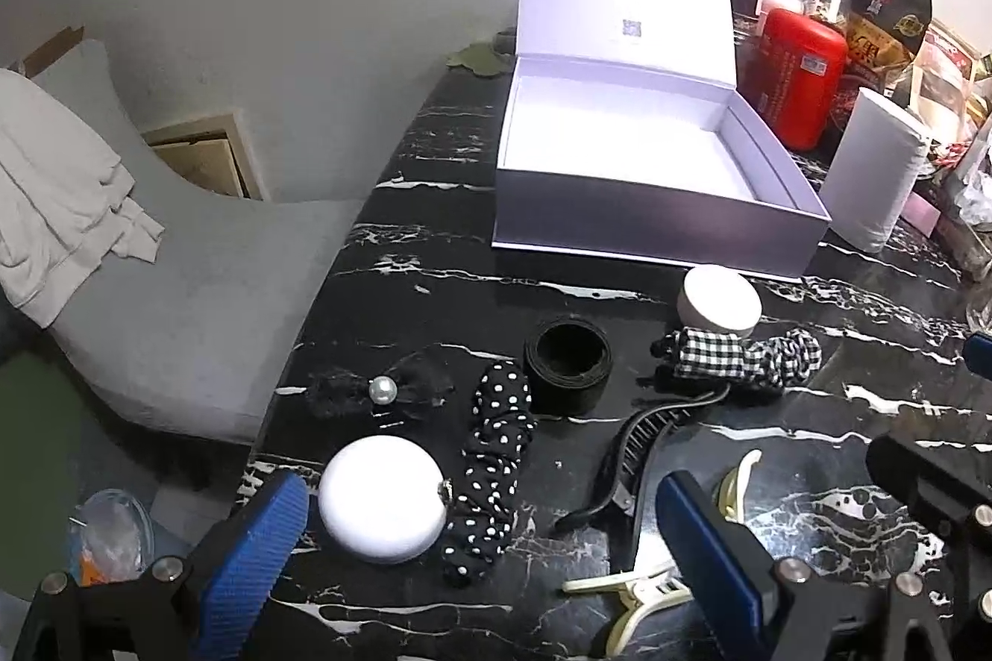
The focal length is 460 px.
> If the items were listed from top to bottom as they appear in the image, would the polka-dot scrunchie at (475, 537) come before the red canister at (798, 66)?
no
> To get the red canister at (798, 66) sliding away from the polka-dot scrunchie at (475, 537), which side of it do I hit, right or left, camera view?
left
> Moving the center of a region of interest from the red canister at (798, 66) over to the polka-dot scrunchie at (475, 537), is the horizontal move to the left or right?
left
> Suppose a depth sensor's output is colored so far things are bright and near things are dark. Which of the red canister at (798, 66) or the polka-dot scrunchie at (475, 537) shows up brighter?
the red canister
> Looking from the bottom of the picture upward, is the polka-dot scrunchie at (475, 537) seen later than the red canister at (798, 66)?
no
